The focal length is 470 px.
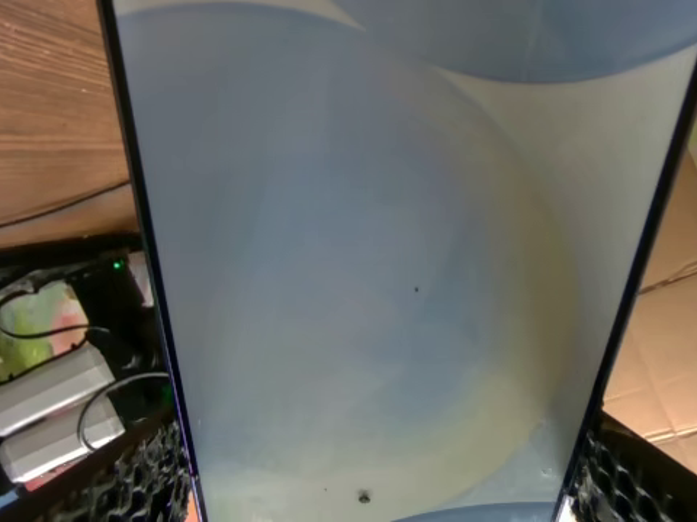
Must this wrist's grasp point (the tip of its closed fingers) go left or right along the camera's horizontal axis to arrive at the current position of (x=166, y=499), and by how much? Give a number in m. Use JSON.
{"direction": "left", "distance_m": 0.039}

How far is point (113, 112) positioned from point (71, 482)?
11.17 inches

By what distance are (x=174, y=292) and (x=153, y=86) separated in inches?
1.18

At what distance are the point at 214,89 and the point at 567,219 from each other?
2.03 inches

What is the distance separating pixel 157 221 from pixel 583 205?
0.061m

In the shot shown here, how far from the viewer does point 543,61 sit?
0.056 metres

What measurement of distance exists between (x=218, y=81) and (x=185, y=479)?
0.228 feet

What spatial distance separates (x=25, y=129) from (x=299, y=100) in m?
0.281

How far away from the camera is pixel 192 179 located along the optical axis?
67mm

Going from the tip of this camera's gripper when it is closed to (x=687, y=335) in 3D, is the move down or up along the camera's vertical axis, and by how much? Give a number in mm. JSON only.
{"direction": "down", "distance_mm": 112}

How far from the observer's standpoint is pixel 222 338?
77 millimetres

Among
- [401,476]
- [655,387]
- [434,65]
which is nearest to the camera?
[434,65]

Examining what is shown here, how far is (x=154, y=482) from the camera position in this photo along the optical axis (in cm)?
7.8

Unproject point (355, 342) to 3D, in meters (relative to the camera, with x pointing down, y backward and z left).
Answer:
(0.013, -0.075, -0.001)

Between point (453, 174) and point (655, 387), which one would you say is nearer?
point (453, 174)

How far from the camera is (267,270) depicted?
0.235 ft

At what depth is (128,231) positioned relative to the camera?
58.4 centimetres

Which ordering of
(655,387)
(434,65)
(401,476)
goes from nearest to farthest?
(434,65) < (401,476) < (655,387)

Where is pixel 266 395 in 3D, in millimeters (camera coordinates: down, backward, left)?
(22, -80, 13)

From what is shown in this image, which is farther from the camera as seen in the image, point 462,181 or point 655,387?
point 655,387

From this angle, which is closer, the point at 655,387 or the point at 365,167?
the point at 365,167

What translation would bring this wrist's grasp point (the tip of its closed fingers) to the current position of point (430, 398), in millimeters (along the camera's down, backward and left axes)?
(-11, 17, -6)

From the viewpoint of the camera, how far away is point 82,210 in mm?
448

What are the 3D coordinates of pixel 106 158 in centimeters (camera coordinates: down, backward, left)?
(-7.5, -36.2, 17.6)

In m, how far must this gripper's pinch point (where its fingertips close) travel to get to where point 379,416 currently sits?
0.017

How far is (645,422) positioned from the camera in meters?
0.910

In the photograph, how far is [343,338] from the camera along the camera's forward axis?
75 millimetres
